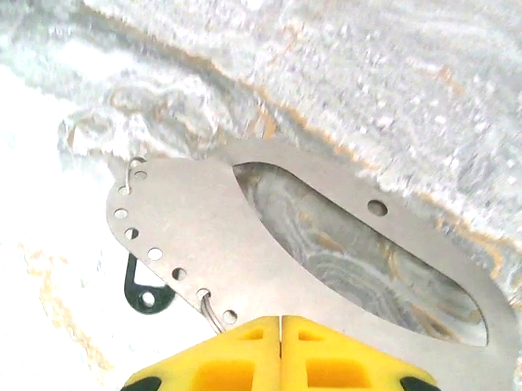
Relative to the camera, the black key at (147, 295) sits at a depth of 163 mm.
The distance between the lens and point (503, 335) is 134 mm.
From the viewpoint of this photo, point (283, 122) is 164 mm away.
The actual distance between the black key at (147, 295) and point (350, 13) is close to 151 mm.
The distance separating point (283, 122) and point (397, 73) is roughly 52 mm.
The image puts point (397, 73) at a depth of 159 mm.
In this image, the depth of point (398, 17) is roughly 163 mm.
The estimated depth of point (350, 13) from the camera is 167 mm.
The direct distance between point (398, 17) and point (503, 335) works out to 134 mm.
